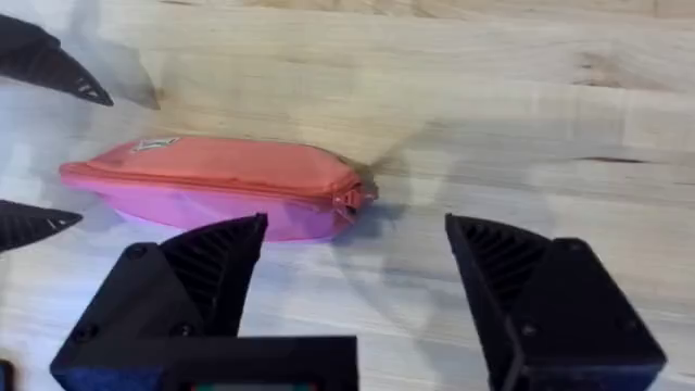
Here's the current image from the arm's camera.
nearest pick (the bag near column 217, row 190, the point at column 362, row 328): The bag near column 217, row 190.
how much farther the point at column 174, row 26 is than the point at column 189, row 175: 65 mm.
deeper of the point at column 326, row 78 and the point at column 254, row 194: The point at column 326, row 78.
